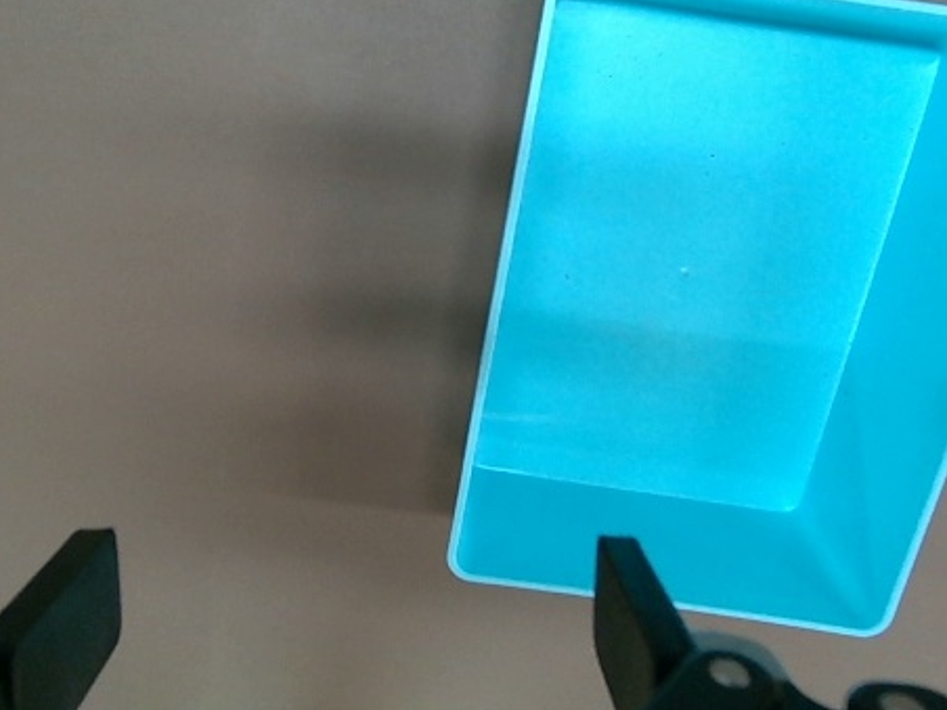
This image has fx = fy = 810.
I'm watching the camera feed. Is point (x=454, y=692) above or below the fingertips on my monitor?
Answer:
below
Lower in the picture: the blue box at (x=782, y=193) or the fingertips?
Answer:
the fingertips
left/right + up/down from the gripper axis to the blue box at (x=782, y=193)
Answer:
right: 22.2 cm / up: 6.3 cm
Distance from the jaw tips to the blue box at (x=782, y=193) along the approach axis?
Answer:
30.6 cm
